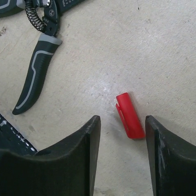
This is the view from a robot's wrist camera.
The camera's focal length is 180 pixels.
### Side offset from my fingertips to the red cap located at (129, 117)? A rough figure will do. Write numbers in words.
six millimetres right

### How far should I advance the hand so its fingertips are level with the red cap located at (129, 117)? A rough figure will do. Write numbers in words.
thirteen millimetres

